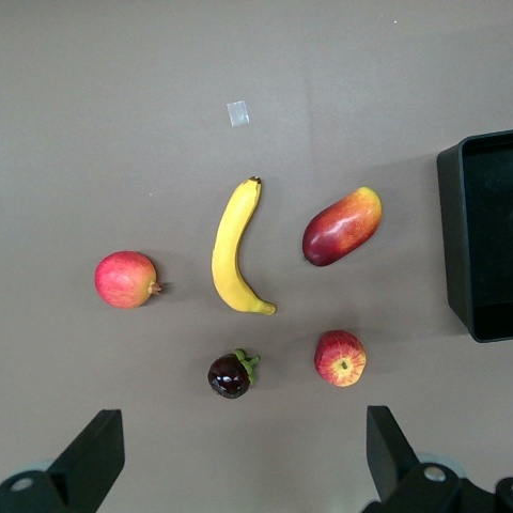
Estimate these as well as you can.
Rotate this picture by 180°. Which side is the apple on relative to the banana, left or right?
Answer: Left.
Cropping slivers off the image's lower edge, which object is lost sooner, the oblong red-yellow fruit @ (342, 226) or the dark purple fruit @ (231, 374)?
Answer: The dark purple fruit.
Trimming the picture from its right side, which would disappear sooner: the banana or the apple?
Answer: The apple.
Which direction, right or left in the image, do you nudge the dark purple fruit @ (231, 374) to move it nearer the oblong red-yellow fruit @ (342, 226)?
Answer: Right.
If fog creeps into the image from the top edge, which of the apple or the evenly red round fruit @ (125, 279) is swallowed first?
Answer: The evenly red round fruit.
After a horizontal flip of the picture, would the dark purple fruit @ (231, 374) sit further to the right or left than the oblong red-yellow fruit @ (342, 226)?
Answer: Right.
